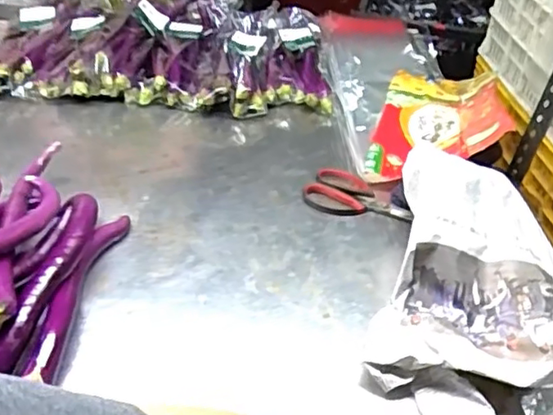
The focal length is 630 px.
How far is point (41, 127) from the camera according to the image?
1.073 meters

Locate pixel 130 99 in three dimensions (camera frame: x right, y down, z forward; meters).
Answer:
(-0.247, -0.183, 1.084)

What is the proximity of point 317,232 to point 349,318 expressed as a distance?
157 mm

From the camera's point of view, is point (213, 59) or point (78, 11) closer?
point (213, 59)

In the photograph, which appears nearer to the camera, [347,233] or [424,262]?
[424,262]

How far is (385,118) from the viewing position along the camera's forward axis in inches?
42.50

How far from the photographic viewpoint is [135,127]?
1.091m

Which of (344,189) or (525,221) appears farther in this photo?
(344,189)

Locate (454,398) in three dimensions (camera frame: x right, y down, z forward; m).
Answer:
(0.182, 0.195, 0.633)

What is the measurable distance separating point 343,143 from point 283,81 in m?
0.186

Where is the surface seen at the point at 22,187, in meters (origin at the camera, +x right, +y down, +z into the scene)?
(-0.315, -0.025, 0.808)

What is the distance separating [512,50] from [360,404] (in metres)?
0.890

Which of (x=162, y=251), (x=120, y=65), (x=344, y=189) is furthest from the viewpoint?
(x=120, y=65)

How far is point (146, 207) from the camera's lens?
0.871m

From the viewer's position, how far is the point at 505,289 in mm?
700

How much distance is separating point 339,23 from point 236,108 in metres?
0.427

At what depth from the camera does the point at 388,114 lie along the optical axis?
109.0 centimetres

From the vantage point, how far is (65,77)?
1047mm

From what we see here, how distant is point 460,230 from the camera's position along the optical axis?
2.412 feet

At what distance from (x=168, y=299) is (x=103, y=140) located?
1.358 ft

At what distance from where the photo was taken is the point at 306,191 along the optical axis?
919 millimetres

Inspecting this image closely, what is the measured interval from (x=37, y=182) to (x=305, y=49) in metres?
0.606

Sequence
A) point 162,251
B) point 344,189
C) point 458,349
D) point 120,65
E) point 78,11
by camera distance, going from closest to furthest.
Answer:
point 458,349
point 162,251
point 344,189
point 120,65
point 78,11
